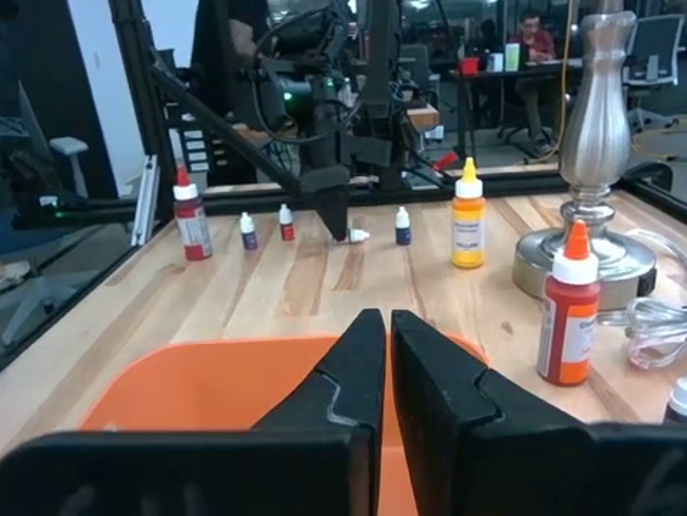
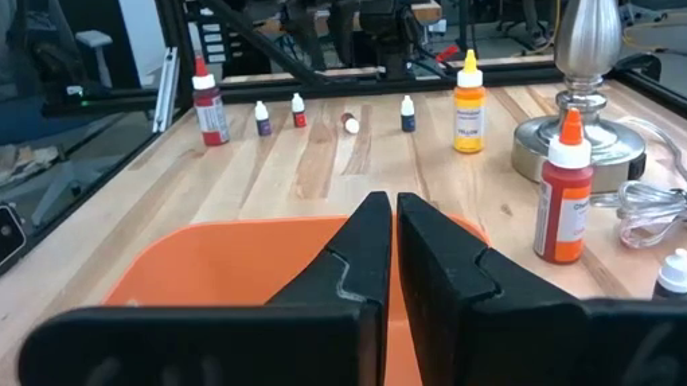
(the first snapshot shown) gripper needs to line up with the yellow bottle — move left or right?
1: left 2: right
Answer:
2
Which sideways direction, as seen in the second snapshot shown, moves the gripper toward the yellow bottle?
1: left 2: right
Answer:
2
